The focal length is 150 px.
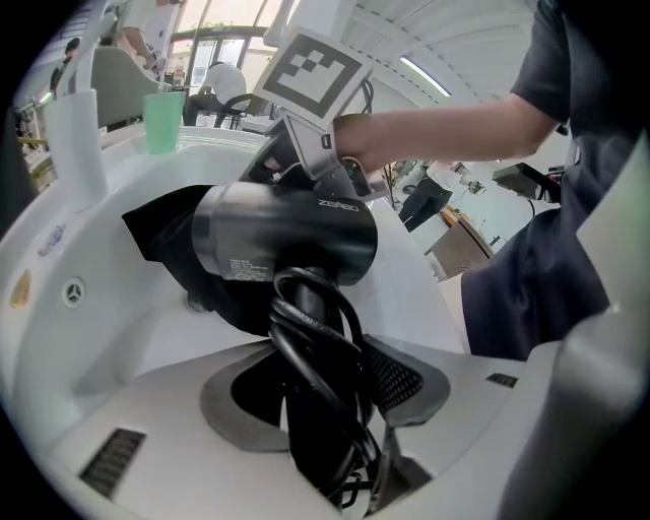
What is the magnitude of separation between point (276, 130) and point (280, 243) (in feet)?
0.31

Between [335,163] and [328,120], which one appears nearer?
[328,120]

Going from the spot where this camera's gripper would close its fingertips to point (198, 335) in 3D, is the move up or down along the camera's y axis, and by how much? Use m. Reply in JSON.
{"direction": "down", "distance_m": 0.050}

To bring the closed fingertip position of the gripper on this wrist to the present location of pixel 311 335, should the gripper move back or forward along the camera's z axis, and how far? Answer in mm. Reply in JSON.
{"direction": "back", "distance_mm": 24}

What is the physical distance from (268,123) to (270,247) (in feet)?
2.66

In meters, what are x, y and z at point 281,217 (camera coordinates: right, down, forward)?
(-0.027, -0.029, 0.099)

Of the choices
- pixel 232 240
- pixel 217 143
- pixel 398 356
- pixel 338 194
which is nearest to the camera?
pixel 398 356

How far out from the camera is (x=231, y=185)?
0.10 metres

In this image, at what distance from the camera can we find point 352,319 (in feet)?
0.33

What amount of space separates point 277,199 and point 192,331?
8.44 inches

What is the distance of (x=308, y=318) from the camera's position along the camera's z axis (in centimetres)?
8.7

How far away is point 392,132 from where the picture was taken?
0.11 m

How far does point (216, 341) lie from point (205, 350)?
2.0cm

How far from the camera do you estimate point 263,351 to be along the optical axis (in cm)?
7.7

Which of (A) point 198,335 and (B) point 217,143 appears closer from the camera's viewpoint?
(A) point 198,335

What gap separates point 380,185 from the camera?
15.5 cm

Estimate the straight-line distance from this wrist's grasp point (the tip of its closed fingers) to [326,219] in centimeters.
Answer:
8.2

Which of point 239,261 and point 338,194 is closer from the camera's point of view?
point 239,261

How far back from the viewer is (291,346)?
81 millimetres

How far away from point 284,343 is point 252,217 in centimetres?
8.3

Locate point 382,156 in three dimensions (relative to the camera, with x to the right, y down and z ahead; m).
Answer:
(0.060, -0.104, 0.131)

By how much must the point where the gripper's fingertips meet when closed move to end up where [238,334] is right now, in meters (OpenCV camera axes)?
(-0.129, 0.052, 0.080)

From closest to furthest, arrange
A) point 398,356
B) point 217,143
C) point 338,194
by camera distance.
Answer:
point 398,356, point 338,194, point 217,143

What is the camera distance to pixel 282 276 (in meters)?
0.10

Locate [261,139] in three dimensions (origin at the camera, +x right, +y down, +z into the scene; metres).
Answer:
(-0.121, -0.239, 0.244)

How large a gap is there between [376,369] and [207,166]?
0.37 m

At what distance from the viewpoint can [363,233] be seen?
0.11 meters
